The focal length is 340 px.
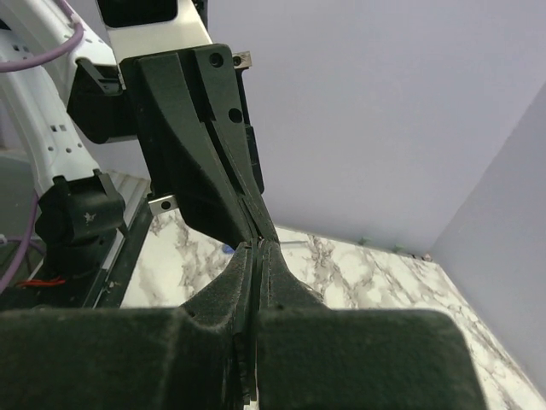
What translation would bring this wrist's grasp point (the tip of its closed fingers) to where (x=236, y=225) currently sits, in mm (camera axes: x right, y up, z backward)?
(-13, 11, -12)

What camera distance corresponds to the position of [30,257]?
0.46m

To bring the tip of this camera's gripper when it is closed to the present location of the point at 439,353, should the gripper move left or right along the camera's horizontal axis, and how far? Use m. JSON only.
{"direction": "right", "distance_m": 0.021}

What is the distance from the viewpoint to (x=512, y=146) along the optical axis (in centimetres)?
74.4

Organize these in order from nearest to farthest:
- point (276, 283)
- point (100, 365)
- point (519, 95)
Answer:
point (100, 365) < point (276, 283) < point (519, 95)

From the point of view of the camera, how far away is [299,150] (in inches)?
28.61

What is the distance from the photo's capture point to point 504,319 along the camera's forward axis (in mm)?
679

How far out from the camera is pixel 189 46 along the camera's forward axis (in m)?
0.19

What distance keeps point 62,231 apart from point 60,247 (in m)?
0.05

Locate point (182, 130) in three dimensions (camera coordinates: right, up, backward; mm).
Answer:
(-49, 40, -174)

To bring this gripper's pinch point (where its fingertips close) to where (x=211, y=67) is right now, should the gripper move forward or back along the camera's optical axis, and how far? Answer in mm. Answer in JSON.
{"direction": "forward", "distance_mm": 35}

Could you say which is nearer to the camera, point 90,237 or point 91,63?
point 91,63

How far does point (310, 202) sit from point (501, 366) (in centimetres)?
48.9

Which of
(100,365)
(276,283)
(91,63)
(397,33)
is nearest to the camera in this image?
(100,365)

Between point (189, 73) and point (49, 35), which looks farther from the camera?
point (49, 35)

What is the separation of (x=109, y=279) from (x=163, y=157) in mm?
361

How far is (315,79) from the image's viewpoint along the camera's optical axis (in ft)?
2.14

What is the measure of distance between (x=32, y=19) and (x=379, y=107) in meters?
0.59

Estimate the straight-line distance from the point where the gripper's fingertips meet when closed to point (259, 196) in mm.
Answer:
34

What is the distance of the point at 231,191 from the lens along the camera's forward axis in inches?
6.62

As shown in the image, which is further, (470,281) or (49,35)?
(470,281)

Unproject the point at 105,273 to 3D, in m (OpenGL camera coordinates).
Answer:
(-0.248, -0.097, -0.484)

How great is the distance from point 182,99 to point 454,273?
842 mm

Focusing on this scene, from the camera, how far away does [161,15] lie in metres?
0.18

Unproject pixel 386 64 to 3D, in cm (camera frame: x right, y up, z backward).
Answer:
(21.7, 28.1, -65.2)

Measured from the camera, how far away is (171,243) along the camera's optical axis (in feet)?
1.93

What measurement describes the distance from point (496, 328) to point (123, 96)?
0.80 metres
